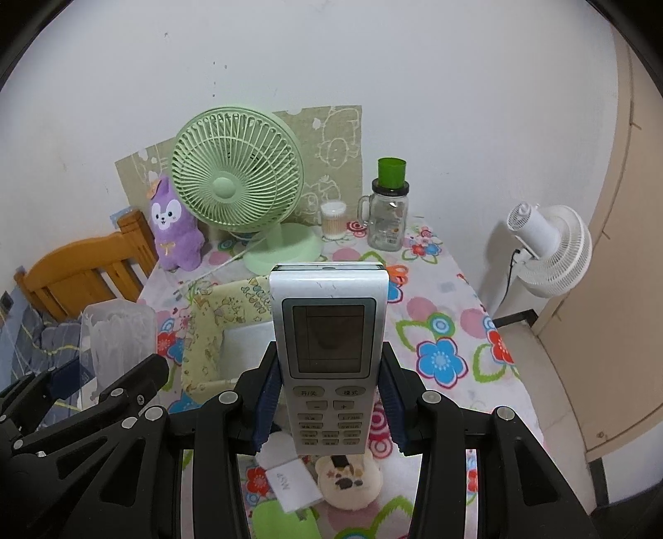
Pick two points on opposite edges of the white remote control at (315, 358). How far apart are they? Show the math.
Actual size ~ 4.2 cm
Endpoints: (279, 359), (380, 357)
Apparent size = sqrt((380 - 279)**2 + (359 - 357)**2) = 101 px
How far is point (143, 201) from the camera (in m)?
0.496
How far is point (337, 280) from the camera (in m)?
0.089
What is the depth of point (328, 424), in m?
0.113
